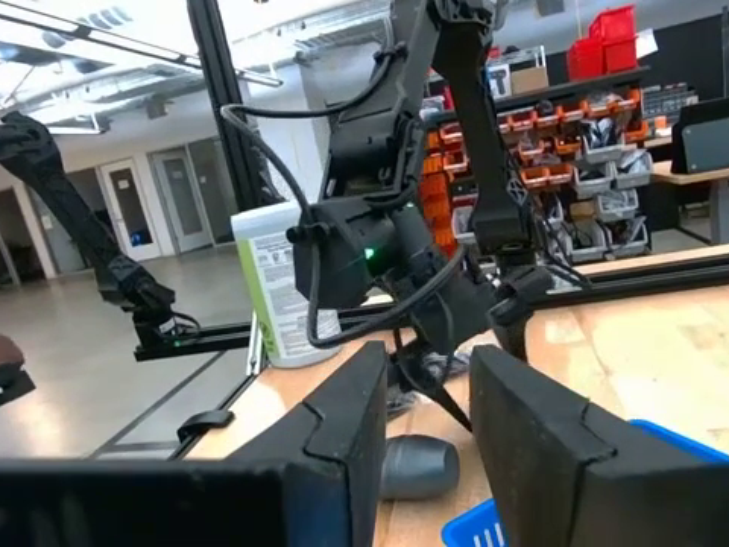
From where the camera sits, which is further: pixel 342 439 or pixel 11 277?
pixel 11 277

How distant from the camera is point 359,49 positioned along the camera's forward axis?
4.889 meters

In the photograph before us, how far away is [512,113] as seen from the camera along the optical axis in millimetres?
2119

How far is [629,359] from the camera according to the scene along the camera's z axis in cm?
49.3

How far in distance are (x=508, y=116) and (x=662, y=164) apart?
0.719 metres

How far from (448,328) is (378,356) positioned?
0.296 m

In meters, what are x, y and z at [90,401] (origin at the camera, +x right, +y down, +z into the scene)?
(-1.581, 0.741, 2.859)

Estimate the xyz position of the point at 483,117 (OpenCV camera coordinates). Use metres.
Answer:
(0.143, -0.186, 0.584)

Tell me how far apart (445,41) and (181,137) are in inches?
193.31

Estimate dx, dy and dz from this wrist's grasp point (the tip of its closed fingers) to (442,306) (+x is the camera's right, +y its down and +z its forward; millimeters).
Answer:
(48, 7, 275)

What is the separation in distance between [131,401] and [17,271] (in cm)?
304.5

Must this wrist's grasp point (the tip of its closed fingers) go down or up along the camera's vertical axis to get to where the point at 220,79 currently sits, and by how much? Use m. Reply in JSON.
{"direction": "up", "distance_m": 0.292}

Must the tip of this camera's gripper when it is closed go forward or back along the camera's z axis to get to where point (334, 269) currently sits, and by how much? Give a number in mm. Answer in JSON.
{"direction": "forward", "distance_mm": 234}

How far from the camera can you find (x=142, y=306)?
2.660 ft

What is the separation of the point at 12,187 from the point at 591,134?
16.627 ft

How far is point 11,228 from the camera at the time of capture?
4.776m

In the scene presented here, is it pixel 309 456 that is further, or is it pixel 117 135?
pixel 117 135

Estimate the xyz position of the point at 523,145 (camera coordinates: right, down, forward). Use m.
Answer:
(0.694, -0.560, 2.128)

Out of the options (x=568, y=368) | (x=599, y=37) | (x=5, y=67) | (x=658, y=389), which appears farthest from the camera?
(x=5, y=67)

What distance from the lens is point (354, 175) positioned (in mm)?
401

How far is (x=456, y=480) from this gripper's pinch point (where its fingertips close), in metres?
0.283

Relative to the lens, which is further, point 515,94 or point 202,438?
point 515,94

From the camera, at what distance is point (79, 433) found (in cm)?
248.5

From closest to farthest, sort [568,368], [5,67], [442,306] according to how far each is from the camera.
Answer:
1. [442,306]
2. [568,368]
3. [5,67]

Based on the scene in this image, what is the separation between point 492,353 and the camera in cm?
9.8

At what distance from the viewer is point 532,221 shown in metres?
0.639

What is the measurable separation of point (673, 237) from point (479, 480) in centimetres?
332.8
